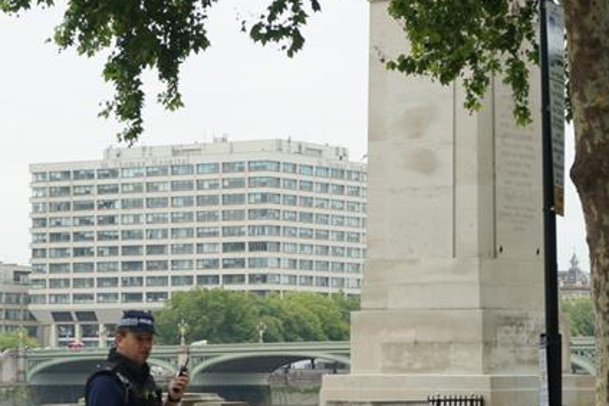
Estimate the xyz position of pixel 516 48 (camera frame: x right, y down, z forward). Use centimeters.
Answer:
(309, -227, 2765)

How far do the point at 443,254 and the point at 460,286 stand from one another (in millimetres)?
623

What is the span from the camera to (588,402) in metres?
31.7

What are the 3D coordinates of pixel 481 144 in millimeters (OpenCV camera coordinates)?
(2831, -940, 30166)

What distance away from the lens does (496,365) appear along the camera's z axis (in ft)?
98.3

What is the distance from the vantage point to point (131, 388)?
9.36 m

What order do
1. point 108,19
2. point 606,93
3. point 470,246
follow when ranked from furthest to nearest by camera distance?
point 470,246, point 108,19, point 606,93

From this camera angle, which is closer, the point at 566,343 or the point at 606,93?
the point at 606,93

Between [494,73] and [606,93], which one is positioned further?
[494,73]

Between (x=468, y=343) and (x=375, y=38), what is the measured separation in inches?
209

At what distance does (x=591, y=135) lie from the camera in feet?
68.2

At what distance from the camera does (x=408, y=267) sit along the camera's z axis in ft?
100

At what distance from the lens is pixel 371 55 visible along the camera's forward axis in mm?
31120

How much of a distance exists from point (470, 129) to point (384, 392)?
4480 millimetres

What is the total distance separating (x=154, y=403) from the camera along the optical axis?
9448mm

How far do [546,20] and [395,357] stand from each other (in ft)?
67.2

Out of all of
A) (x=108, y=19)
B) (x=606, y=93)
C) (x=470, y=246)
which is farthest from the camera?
(x=470, y=246)

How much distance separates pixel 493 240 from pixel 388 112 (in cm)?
278

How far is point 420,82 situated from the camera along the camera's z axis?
30612mm

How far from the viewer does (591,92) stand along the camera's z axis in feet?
68.3

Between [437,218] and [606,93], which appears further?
[437,218]

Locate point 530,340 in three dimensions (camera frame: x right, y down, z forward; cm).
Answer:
(371, 227, 3096)

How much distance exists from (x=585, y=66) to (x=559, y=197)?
34.8 ft
